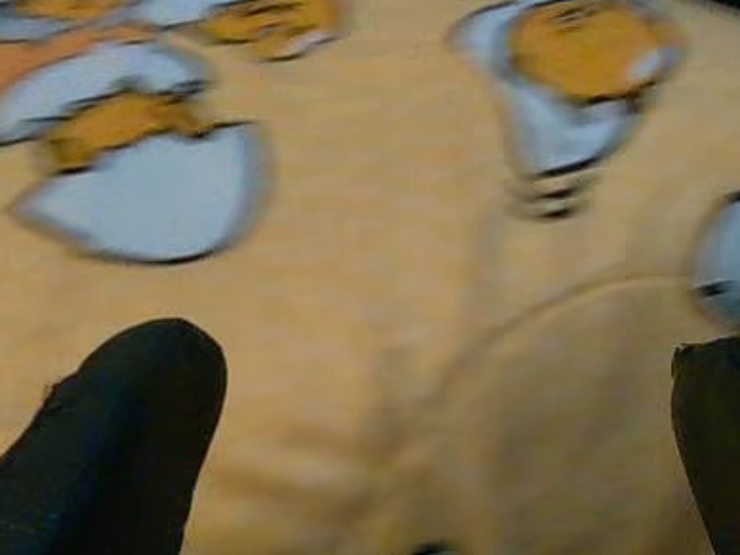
Comparing the spot at 430,273 and the spot at 304,554, the smaller distance from the camera belongs to the spot at 304,554.
In camera coordinates, the spot at 561,311 has a depth of 381 millimeters.
The spot at 20,178 is at a depth of 444 millimeters.
The distance from the camera to the spot at 151,33 comes out to 596 millimeters.
